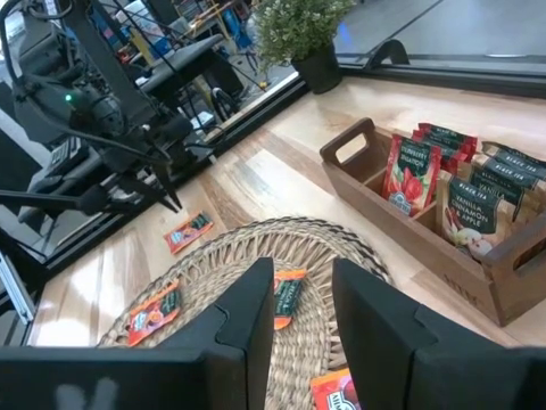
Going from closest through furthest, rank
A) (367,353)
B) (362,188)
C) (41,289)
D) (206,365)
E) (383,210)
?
(206,365) < (367,353) < (383,210) < (362,188) < (41,289)

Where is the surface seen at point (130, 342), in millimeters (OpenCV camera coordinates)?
(-164, 158, 419)

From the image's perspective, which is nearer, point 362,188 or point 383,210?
point 383,210

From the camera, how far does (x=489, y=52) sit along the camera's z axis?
221.8cm

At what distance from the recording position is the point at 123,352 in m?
0.036

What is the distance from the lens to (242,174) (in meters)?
0.627

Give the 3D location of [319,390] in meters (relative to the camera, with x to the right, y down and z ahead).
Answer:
(0.033, 0.132, 0.262)

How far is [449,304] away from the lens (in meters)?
0.272

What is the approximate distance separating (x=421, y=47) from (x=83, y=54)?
2.889 meters

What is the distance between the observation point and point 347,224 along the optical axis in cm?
39.7

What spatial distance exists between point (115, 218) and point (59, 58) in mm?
343

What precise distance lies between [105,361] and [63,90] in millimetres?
458

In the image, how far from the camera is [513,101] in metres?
0.410

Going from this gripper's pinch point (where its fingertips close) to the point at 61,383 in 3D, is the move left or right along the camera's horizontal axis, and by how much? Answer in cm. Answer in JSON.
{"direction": "left", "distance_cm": 3.0}

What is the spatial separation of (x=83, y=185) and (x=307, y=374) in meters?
0.930

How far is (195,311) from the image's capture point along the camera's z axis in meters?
0.411

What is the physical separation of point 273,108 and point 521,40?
2.131 m

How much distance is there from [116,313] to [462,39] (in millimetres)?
2850

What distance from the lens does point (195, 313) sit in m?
0.408

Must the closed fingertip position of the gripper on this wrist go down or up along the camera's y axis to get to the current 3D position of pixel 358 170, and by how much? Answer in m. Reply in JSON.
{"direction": "up", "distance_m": 0.060}

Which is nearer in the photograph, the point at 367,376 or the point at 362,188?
the point at 367,376

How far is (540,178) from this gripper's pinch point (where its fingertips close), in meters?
0.193

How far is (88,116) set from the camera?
0.441 meters

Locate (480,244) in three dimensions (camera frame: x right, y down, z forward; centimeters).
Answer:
(13.6, 2.6, 24.2)

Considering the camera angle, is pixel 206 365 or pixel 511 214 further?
pixel 511 214

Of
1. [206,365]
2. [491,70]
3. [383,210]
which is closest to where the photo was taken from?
[206,365]

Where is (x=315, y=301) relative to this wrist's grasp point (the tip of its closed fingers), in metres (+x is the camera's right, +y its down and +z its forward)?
(0.029, 0.067, 0.224)
